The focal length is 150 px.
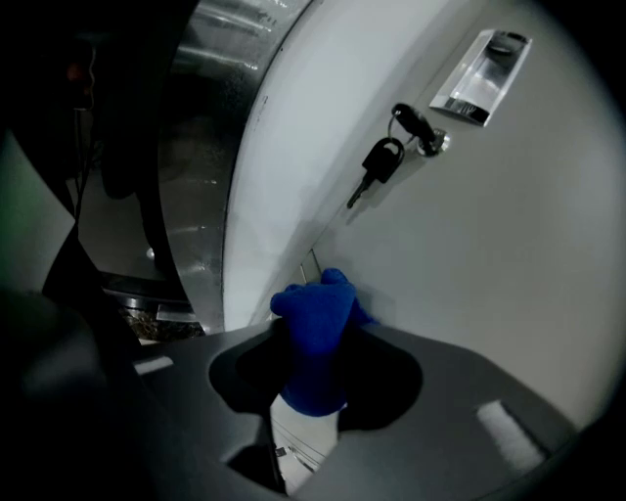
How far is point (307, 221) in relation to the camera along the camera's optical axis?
196 mm

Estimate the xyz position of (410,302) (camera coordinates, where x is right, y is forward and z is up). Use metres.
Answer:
(0.054, 0.072, -0.031)

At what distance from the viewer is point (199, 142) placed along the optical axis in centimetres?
9.0

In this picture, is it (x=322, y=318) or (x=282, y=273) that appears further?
(x=282, y=273)

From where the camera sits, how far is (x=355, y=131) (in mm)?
138

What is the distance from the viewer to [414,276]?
0.072 metres

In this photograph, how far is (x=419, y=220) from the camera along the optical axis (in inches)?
2.87

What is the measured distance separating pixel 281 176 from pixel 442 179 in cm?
15.3

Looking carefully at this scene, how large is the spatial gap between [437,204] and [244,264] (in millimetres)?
268

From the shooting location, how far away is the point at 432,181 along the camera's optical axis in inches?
2.60

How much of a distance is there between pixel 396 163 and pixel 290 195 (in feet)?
0.444

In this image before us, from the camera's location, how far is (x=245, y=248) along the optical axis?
8.67 inches

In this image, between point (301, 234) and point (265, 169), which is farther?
point (301, 234)

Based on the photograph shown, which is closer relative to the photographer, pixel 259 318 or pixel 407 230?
pixel 407 230

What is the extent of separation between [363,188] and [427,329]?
0.299 feet

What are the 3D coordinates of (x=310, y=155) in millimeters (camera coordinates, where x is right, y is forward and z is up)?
(-4, 150, 104)

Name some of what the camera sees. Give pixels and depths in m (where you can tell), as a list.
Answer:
- blue cloth (316, 337): 0.073 m
- recessed handle (480, 73)
- key (377, 160): 0.076 m

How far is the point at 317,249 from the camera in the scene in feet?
0.514
